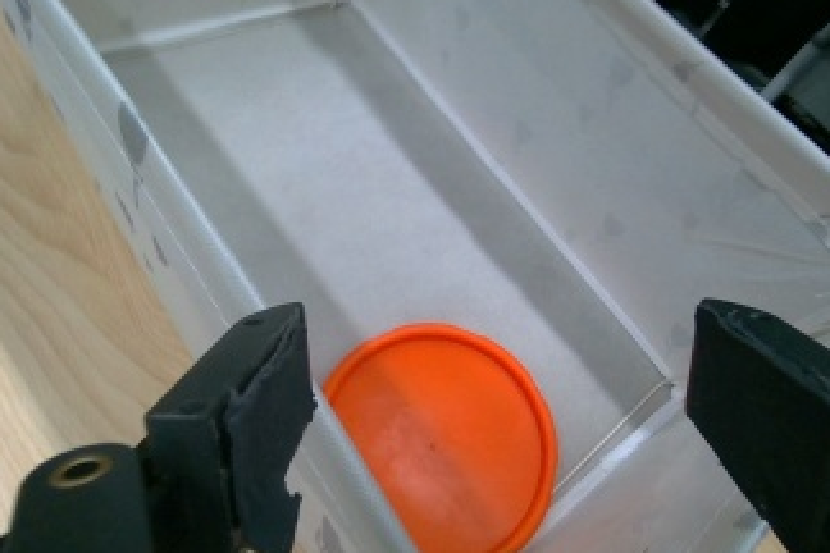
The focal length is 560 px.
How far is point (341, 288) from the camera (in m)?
0.381
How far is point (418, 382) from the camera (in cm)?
35.9
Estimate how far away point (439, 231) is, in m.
0.421
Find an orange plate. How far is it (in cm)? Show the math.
Pixel: (439, 405)
Endpoints: (395, 331), (522, 544)
Apparent span = √((522 - 395)² + (544 - 331)²) = 248 px
Real span ≈ 15.0 cm
Distance = focal length × real span / apparent span = 560 × 15.0 / 248 = 33.9 cm
